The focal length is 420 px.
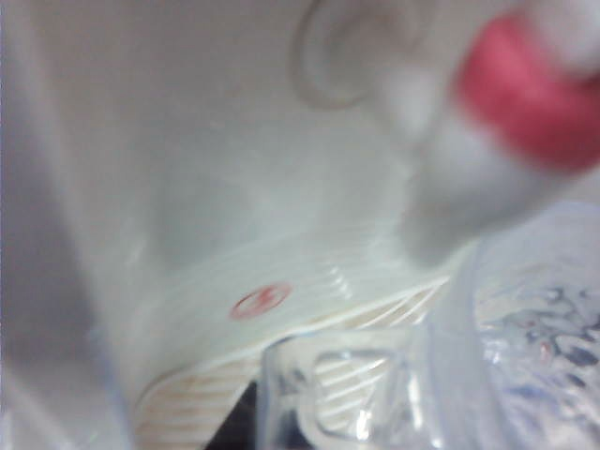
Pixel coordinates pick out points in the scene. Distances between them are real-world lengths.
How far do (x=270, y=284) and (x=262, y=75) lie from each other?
0.096 meters

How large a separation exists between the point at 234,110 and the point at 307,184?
38 mm

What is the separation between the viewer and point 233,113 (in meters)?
0.093

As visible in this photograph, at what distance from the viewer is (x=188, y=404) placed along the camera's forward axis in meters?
0.195

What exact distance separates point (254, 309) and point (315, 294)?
2.9 cm

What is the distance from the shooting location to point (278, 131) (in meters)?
0.103

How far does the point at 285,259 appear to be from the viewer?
155 mm

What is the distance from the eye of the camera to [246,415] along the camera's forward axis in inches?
3.24

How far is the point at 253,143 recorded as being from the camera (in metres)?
0.103

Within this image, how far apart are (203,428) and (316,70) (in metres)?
0.166

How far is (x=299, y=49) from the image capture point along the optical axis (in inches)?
3.43

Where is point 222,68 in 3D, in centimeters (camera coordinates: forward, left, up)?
(8.3, 1.7, 3.1)

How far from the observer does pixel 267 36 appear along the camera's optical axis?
0.082 m

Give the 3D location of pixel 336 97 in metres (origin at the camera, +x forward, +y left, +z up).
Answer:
(0.102, -0.007, 0.031)

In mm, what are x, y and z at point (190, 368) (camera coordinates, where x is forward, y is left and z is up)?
(202, 55, -67)

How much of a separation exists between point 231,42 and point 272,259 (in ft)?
0.280

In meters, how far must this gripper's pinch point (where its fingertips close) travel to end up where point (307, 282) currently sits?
0.085

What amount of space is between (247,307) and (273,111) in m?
0.099

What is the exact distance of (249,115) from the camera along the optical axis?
0.096 metres
